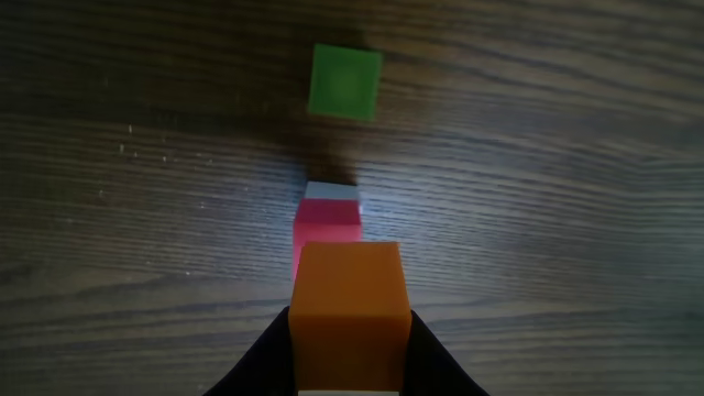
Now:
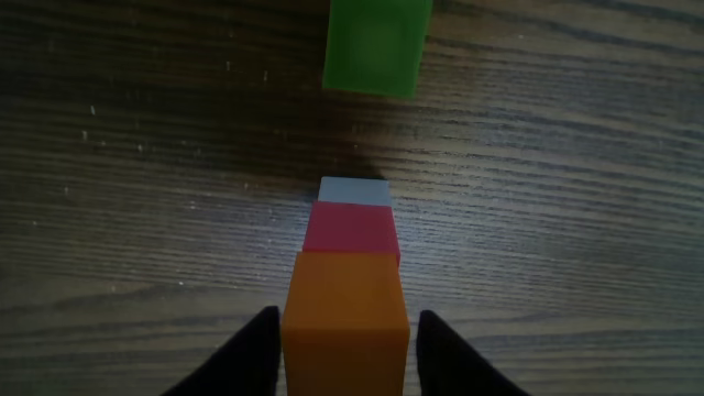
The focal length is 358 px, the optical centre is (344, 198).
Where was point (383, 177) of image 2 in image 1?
[354, 183]
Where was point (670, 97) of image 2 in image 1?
[561, 123]
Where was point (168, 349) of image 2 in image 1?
[172, 335]
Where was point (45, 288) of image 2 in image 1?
[70, 279]
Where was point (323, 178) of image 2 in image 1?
[309, 183]
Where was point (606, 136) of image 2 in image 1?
[520, 152]
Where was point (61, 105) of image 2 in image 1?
[105, 124]
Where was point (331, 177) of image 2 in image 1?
[315, 182]
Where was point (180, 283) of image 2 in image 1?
[187, 273]
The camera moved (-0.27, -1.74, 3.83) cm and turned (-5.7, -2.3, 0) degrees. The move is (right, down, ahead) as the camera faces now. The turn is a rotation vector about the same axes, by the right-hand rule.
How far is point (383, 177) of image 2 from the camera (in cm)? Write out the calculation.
In image 1: (354, 183)
Lens distortion: small
Corrected for the turn = (354, 183) rotated by (5.7, 2.3, 0) degrees = (369, 147)
Shift in y = 147 - 177 = -30 px
Pixels from centre = 147 - 198 = -51 px
Depth = (focal length · move down - pixels from centre · move ahead) / shift = (358 · (-1.74) - (-51) · 3.83) / (-30) = (-622.92 - (-195.33)) / (-30) = -427.59 / (-30) = 14.3 cm
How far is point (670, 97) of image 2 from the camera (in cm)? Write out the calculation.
In image 1: (561, 123)
Lens distortion: small
Corrected for the turn = (561, 123) rotated by (5.7, 2.3, 0) degrees = (587, 82)
Shift in x = 587 - 670 = -83 px
Pixels from centre = 587 - 344 = 243 px
Depth = (focal length · move right - pixels from centre · move ahead) / shift = (358 · (-0.27) - 243 · 3.83) / (-83) = (-96.66 - 930.69) / (-83) = -1027.35 / (-83) = 12.4 cm
